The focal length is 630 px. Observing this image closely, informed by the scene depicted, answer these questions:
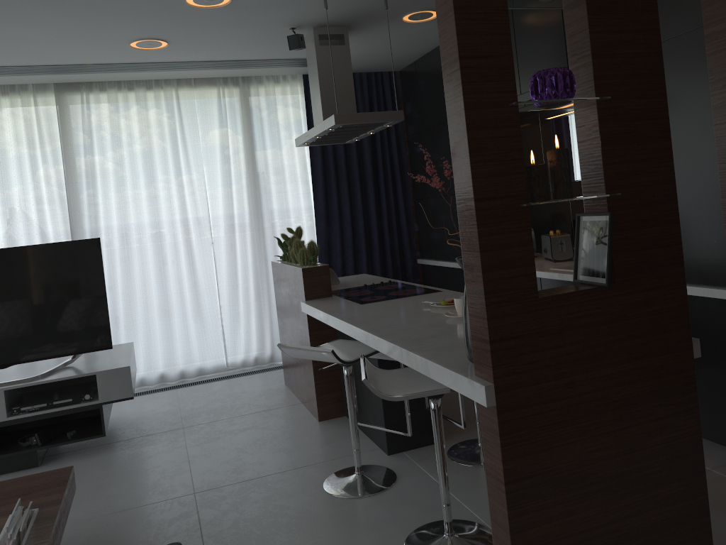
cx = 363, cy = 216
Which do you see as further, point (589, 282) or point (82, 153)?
point (82, 153)

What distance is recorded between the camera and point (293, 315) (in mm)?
4270

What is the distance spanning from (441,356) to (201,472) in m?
1.84

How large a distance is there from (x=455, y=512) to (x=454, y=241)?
2854 millimetres

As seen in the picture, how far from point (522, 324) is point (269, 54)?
3627 millimetres

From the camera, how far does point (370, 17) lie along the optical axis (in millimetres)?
4177

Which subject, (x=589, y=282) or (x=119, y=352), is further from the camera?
(x=119, y=352)

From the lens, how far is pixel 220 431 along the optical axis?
12.9 ft

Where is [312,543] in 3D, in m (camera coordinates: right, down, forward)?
(-0.20, 1.29, 2.47)

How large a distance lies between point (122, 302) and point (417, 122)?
118 inches

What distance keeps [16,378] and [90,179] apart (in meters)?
1.83

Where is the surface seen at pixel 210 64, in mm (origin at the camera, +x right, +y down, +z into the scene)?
(-1198, -1193, 4933)

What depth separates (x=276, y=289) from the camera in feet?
15.7

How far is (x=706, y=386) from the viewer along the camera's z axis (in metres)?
2.95

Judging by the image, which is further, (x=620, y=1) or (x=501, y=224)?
(x=620, y=1)

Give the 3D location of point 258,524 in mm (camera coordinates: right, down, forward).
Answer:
(-447, 1314, 2678)

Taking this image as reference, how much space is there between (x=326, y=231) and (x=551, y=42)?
2.70 m

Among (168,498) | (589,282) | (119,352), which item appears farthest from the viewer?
(119,352)

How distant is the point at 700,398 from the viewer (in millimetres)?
2986

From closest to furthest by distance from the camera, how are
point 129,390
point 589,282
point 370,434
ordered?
point 589,282 → point 370,434 → point 129,390

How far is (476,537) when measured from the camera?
7.73ft

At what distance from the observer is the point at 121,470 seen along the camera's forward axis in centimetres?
346

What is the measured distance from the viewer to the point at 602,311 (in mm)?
1888
